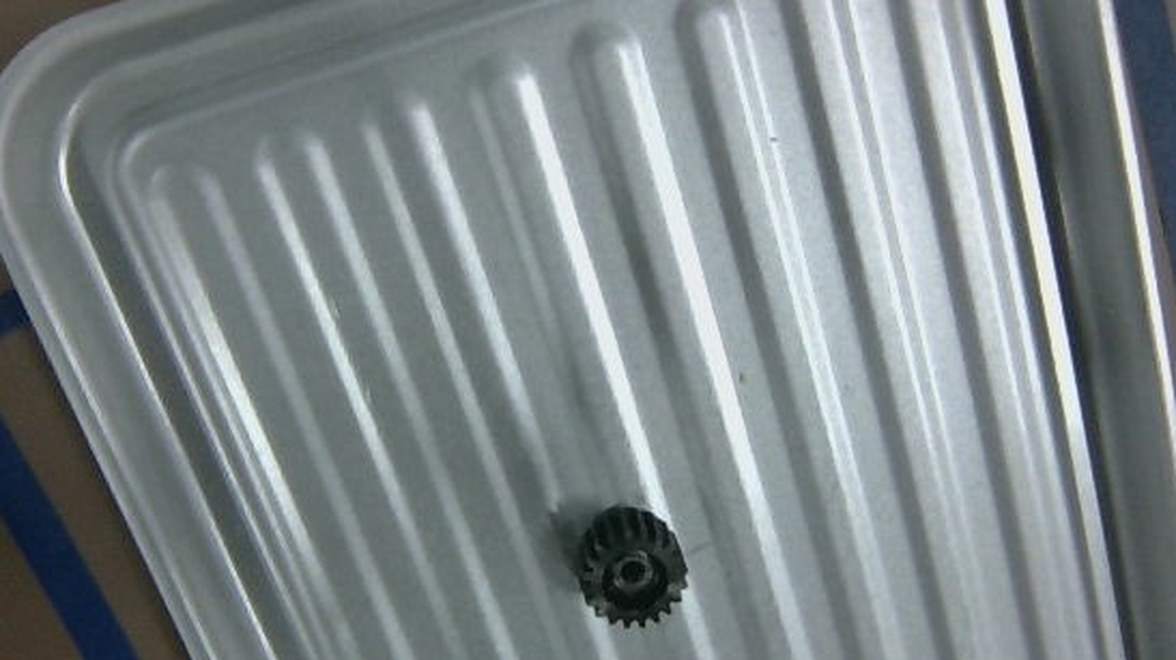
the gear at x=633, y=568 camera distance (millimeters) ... 200
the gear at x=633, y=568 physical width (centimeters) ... 2.1
